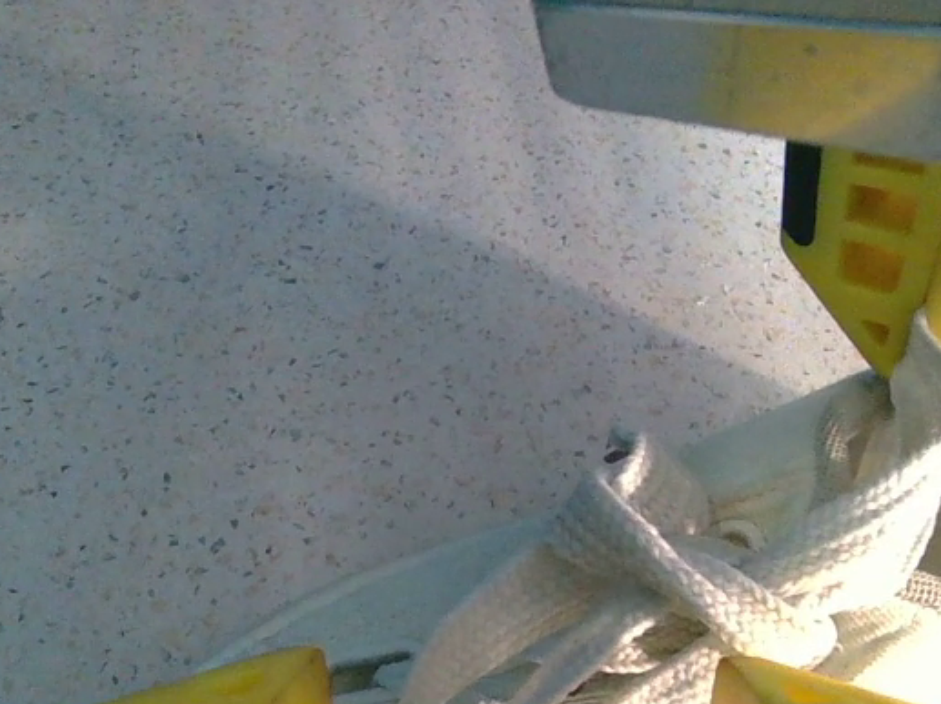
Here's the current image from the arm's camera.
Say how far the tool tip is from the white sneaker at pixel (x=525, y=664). approx. 17 millimetres
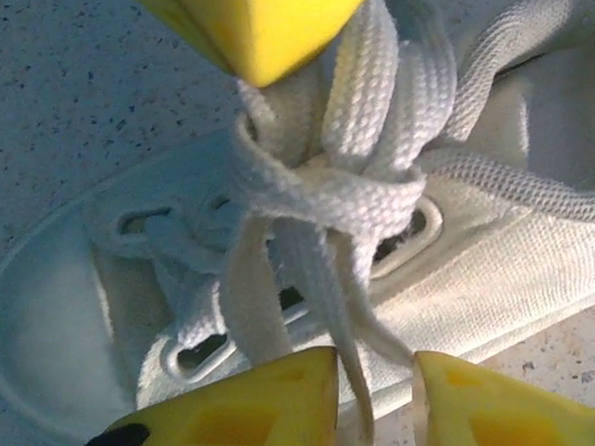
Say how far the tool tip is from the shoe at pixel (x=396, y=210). approx. 34 millimetres
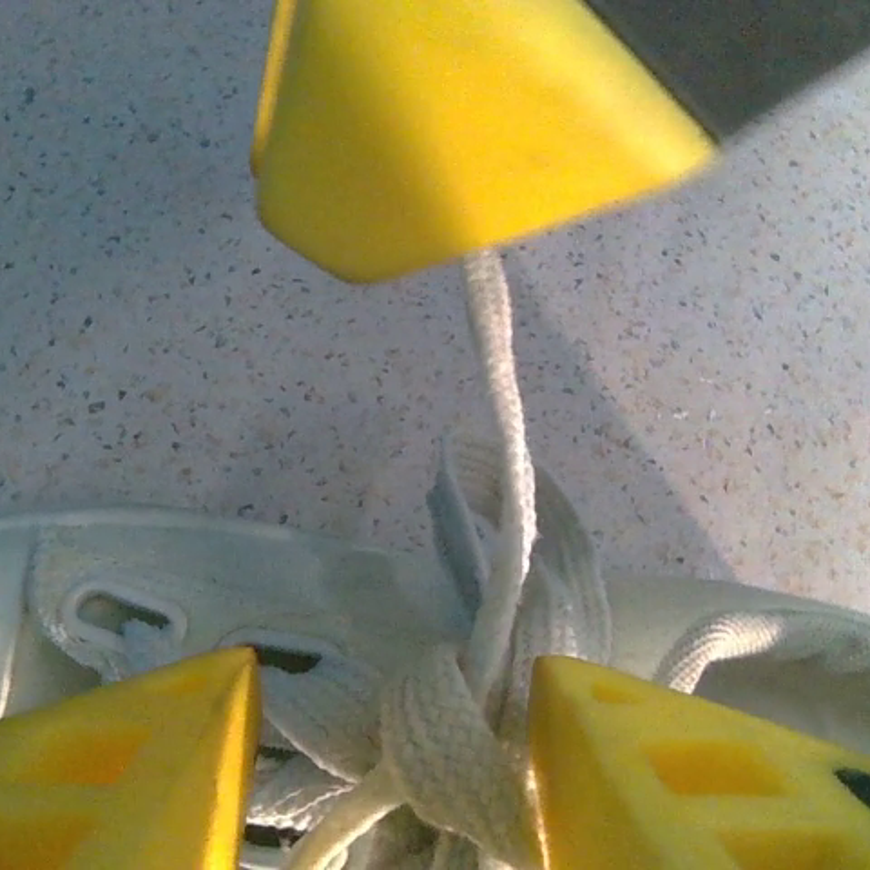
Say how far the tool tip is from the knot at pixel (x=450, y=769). approx. 12 millimetres
